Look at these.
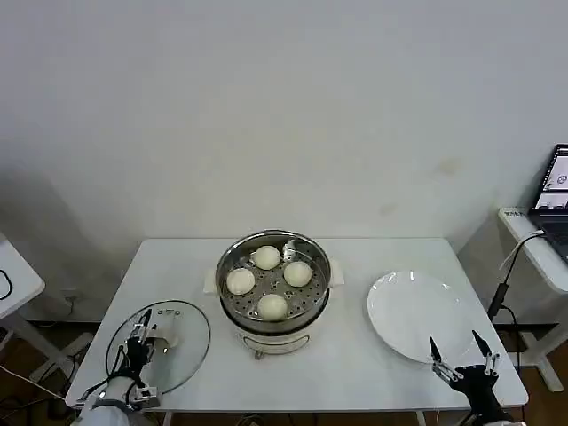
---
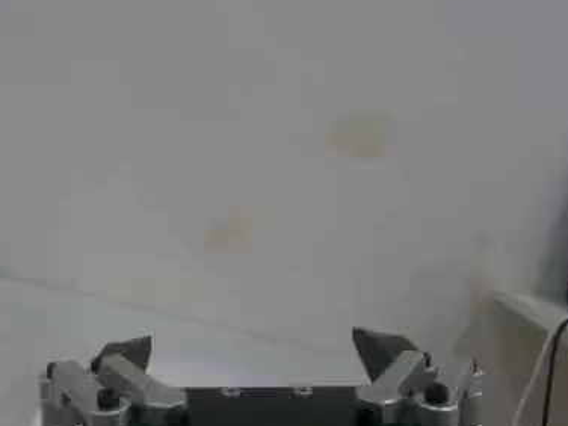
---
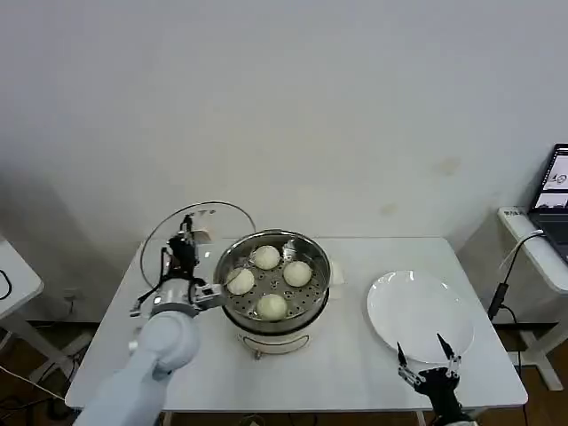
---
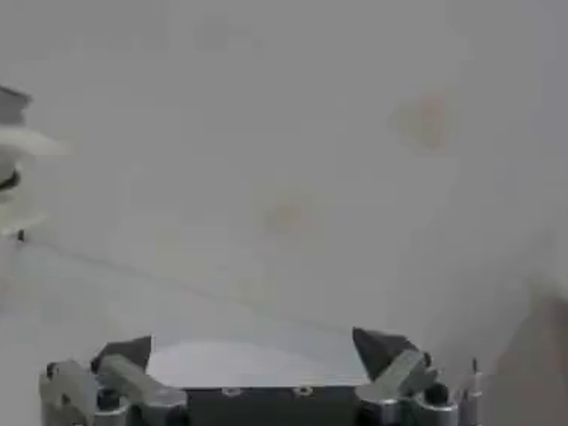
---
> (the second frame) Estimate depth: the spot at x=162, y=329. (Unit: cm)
65.0
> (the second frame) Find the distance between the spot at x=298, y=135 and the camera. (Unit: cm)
68.5
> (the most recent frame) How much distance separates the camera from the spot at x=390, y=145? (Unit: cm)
68.0
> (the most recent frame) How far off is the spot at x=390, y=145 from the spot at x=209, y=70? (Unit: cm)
26.2
